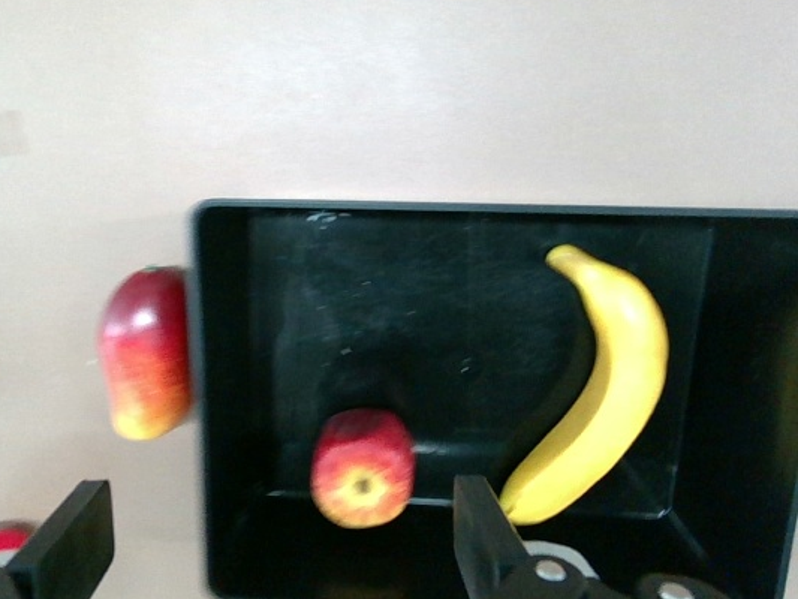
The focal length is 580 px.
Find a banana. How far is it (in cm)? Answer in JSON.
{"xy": [613, 408], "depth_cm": 34.5}
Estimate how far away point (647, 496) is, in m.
0.411
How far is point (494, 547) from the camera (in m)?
0.116
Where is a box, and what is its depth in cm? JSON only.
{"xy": [430, 313], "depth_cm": 39.6}
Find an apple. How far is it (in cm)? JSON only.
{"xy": [364, 458], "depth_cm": 35.6}
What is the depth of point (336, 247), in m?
0.393
